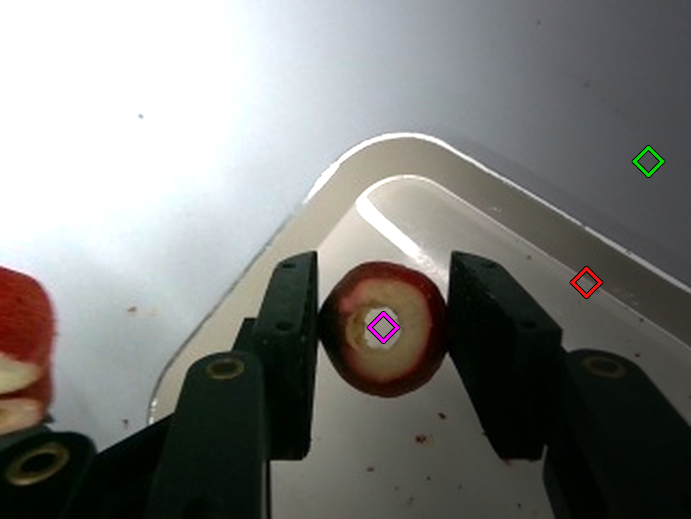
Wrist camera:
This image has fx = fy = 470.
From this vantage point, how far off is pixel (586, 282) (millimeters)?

About 149 mm.

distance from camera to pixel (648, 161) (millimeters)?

About 156 mm.

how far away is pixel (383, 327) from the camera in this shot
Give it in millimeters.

About 165 mm.

